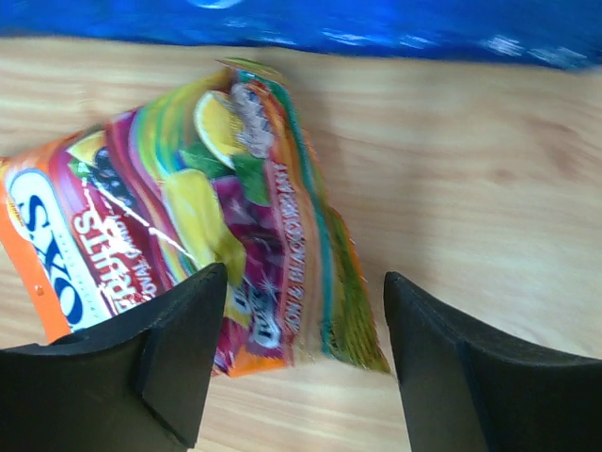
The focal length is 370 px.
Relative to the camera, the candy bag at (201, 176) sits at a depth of 13.3 centimetres.
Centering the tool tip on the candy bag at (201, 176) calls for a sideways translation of 3.8 centimetres left.
